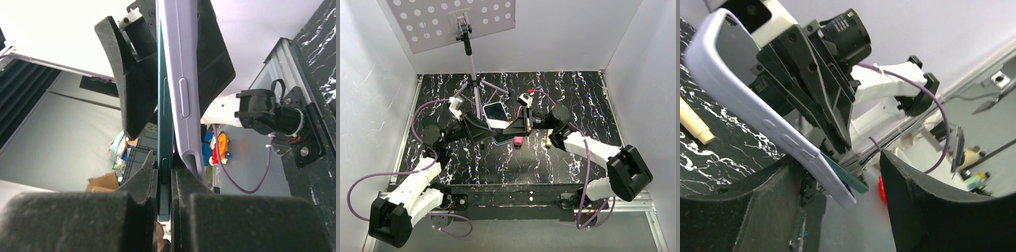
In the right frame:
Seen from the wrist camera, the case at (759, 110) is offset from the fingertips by 3.2 centimeters left.
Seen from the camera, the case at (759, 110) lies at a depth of 8.3 centimeters.
